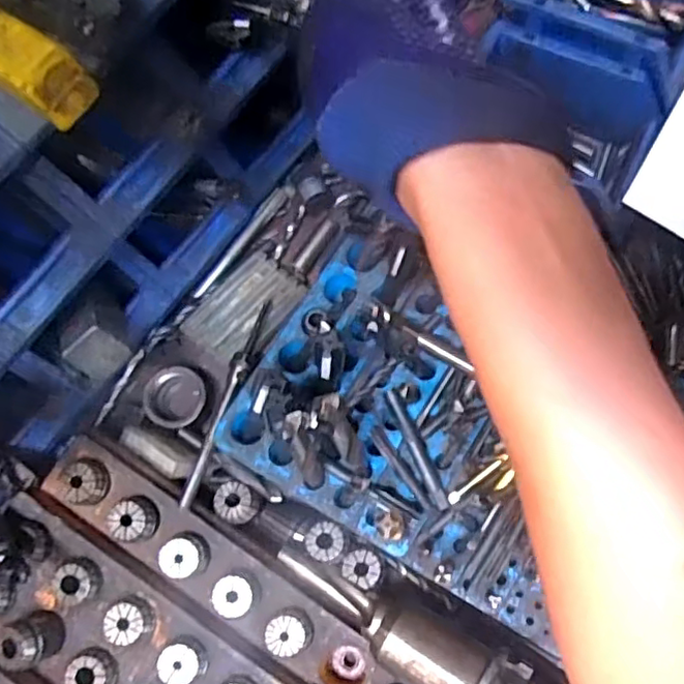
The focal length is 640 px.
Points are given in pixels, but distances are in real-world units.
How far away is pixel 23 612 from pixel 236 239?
1.041 feet

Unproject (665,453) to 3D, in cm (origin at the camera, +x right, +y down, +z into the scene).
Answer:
(11.7, 4.0, 21.2)

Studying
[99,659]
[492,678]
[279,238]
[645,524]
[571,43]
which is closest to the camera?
[645,524]

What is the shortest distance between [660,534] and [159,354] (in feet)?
1.42

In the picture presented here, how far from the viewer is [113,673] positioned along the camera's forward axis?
41.8cm

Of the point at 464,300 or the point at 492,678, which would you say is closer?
the point at 464,300

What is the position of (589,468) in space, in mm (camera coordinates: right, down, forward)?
(89, 45, 214)

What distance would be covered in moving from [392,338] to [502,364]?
0.24m

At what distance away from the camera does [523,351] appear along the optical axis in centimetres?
22.5

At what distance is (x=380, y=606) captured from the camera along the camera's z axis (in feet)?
1.33

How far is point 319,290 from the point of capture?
492 mm

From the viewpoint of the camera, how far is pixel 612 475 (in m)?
0.21

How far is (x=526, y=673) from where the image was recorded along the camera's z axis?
1.186ft

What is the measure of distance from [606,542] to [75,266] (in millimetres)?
372

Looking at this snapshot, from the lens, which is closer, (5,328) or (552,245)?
(552,245)

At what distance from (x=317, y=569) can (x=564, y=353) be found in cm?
28.2

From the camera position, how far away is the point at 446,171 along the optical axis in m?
0.23

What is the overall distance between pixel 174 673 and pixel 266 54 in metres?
0.42

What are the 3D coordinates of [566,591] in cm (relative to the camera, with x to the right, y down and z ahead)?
(8.3, 9.2, 21.5)

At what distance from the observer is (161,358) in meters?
0.55

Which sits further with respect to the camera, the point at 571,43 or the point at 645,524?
the point at 571,43

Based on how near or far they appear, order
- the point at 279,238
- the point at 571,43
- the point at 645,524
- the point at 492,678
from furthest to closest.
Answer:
1. the point at 279,238
2. the point at 571,43
3. the point at 492,678
4. the point at 645,524

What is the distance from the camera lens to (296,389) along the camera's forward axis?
18.40 inches
